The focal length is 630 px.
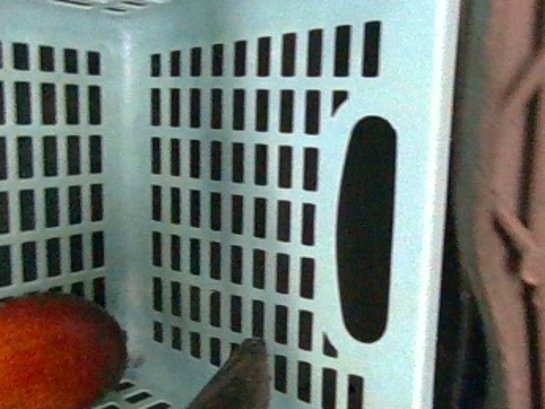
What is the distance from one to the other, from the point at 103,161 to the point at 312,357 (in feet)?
0.520

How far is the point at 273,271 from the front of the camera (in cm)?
32.1

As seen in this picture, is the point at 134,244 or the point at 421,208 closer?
the point at 421,208

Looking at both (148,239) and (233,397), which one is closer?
(233,397)

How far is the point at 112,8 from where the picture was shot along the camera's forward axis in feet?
1.093

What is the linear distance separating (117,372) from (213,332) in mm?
54

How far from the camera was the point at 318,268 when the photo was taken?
0.304 meters

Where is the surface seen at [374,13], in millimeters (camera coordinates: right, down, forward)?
(44, -82, 271)

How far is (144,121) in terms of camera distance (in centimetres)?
36.1

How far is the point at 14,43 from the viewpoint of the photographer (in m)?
0.314

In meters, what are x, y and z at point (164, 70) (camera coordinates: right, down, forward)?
(-0.058, -0.073, 0.349)

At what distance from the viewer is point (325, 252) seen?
301 mm

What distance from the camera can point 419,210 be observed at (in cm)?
26.9

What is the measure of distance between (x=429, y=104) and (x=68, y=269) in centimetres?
21.1

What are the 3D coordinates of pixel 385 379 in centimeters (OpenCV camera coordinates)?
(5.3, 8.2, 29.0)

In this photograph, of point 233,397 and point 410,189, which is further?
point 410,189

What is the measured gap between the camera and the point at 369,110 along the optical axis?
0.914ft

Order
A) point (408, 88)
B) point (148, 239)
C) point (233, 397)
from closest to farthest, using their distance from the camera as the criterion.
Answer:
point (233, 397) < point (408, 88) < point (148, 239)

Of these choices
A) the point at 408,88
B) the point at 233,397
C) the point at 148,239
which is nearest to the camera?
the point at 233,397

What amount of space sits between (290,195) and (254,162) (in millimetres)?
27

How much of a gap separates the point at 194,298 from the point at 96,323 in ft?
0.184

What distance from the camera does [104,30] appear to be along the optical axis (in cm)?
34.6

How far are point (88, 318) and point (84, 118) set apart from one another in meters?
0.107
